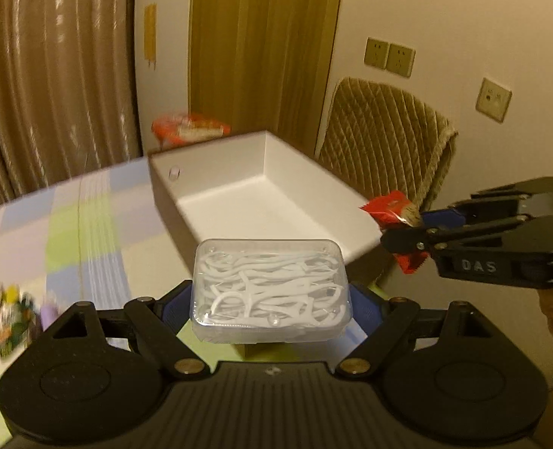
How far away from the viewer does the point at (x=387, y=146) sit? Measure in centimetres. Approximately 71.4 centimetres
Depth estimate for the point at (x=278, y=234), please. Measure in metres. Approximately 0.465 metres
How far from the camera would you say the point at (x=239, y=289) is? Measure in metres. Approximately 0.138 metres
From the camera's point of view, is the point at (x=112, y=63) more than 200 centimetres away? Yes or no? No
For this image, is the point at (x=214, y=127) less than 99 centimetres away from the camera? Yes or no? Yes
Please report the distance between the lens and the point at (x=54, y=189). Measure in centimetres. Approximately 49.1 centimetres
